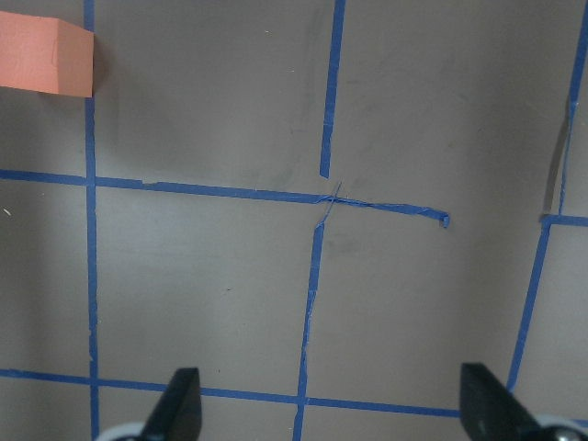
(1) So is the point at column 235, row 188 further from the camera than 100 cm, would you say?
Solution: No
(2) Okay, how far behind the point at column 187, row 378 does the point at column 136, row 96 sit? Measure in centimeters. Tell me briefly.
Solution: Close to 29.5 cm.
(3) Find the depth of the point at column 227, row 327. Measure in centimeters. Tell me briefly.
Solution: I'd say 48.2 cm.
(4) Please report the distance between the lens and the point at column 294, row 295. Measure in centimeters. Tell me briefly.
Solution: About 47.2 cm.
(5) Can you estimate how far the point at column 227, row 327 is from the point at column 367, row 372? Measure in centimeters. Tell me briefly.
Solution: About 16.8 cm, straight-line.
